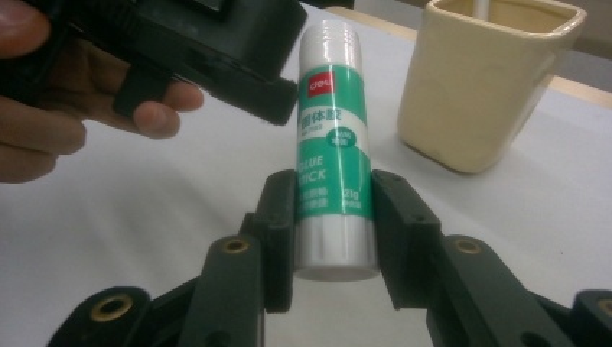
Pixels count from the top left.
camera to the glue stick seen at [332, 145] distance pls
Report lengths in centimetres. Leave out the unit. 8.3
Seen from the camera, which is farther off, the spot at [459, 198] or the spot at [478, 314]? spot at [459, 198]
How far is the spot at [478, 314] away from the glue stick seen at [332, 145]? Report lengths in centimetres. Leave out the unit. 4.9
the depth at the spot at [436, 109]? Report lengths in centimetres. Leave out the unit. 23.0
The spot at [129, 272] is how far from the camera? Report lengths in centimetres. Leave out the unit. 18.8
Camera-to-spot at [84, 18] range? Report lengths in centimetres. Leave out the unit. 12.5
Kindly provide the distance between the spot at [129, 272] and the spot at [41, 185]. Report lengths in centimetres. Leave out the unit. 11.9
